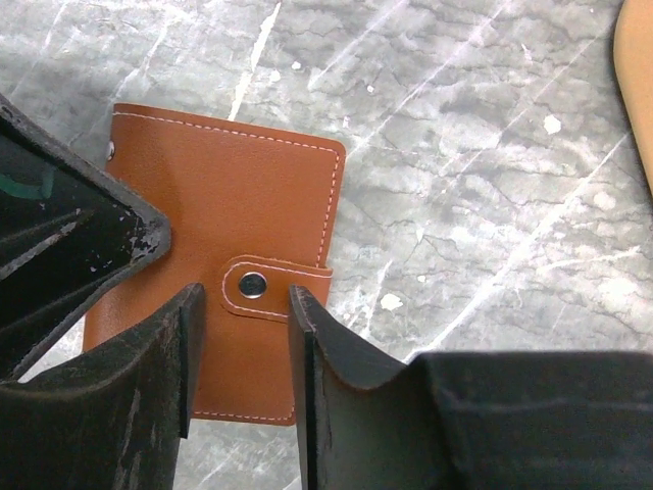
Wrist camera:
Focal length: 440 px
Robot self-check: advance 6 centimetres in gripper direction; still short of the wallet seen at (238, 179)?
no
